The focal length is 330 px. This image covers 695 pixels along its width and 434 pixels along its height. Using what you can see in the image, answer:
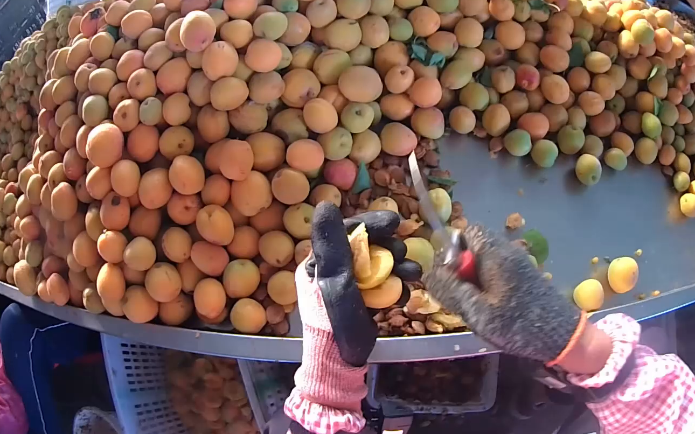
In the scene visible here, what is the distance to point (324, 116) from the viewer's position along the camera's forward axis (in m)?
0.396

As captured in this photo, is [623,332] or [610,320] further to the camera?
[610,320]

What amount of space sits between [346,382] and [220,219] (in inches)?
9.05

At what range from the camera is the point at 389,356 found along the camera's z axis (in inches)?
12.60

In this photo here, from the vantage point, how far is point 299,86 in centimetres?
39.9

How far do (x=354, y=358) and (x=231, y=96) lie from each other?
12.14 inches

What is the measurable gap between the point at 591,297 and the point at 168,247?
52.1 cm

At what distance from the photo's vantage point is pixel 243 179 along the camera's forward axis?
0.373 m

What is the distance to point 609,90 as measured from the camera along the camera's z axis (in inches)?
15.72

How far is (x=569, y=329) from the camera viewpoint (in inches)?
6.91

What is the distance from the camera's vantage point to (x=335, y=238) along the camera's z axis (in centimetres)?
24.1

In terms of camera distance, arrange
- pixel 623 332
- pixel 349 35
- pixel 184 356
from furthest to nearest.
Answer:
pixel 184 356, pixel 349 35, pixel 623 332

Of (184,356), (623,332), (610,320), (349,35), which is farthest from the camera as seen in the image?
(184,356)

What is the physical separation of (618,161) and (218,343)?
0.643 meters

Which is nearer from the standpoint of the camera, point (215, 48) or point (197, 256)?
point (215, 48)

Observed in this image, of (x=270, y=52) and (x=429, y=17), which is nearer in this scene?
(x=270, y=52)

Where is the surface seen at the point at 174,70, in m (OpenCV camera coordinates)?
(-0.229, -0.181, 0.351)

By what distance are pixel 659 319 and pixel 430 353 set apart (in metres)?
0.318

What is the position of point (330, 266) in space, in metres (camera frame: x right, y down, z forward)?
(-0.013, 0.035, 0.235)

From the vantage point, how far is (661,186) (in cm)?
40.3

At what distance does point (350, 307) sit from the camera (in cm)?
23.0

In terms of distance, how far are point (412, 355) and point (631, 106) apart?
590mm

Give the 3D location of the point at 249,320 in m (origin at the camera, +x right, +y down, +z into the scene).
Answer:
(-0.118, 0.119, 0.364)
